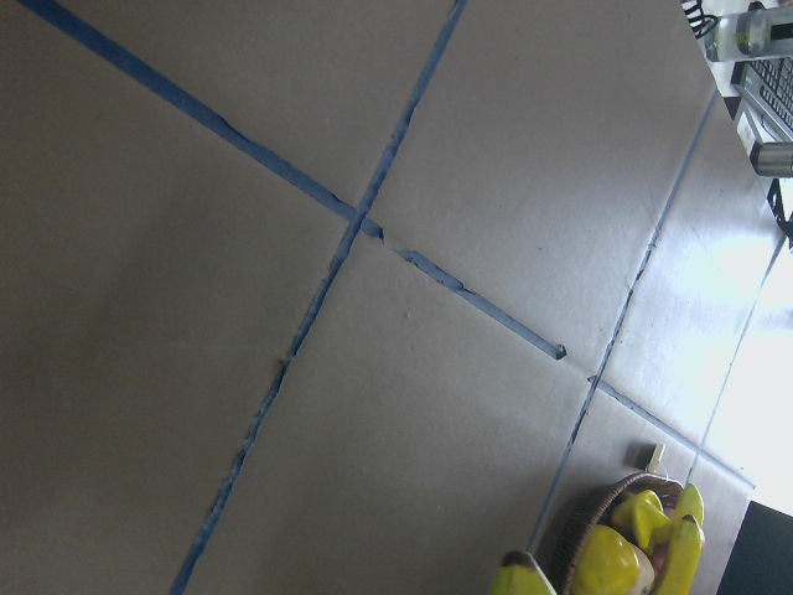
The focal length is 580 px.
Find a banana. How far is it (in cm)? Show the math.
Location: (687, 539)
Opposite edges: (668, 553), (698, 562)
Apparent size = √((698 − 668)² + (562 − 553)²) = 31 px
Physical size ≈ 3.6 cm
Distance from the camera = focal length × physical size ÷ apparent size = 580 × 3.6 ÷ 31 = 67.4 cm
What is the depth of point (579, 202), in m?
0.56
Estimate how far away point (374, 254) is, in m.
0.41
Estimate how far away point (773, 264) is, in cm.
98.5
